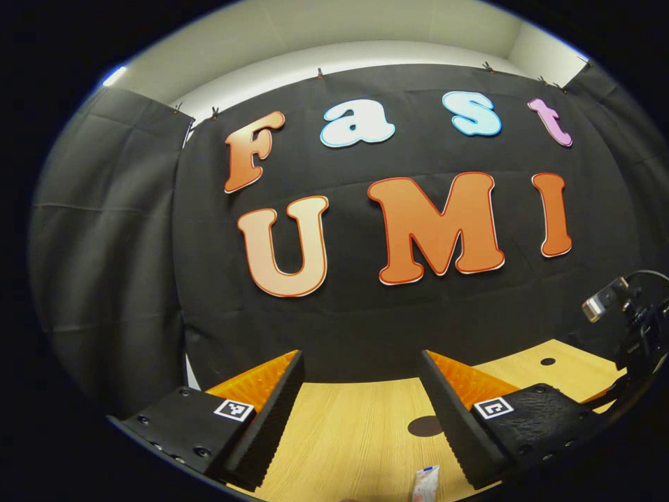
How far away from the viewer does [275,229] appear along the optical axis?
26.35 inches

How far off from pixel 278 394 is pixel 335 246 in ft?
1.835

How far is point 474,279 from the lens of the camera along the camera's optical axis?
56.7cm

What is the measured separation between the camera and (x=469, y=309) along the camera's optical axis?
1.903 ft

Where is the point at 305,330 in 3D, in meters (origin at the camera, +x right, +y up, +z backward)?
(-0.096, -0.280, -0.661)

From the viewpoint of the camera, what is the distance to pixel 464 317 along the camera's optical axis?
0.584m

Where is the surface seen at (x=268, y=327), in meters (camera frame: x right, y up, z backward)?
(-0.223, -0.281, -0.676)

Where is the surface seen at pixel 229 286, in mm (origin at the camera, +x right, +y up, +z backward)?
(-358, -131, -695)

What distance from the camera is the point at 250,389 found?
0.287 feet

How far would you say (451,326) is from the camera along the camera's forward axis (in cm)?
59.2

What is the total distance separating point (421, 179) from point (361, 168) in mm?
184

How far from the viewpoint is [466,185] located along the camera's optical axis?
21.70 inches

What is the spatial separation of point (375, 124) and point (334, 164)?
226 millimetres

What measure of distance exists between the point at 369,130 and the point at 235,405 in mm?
792

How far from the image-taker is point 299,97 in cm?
74.0

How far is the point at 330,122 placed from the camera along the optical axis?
2.184 ft

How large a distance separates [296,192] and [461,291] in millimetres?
605

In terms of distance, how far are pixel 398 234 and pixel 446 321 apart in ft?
1.120
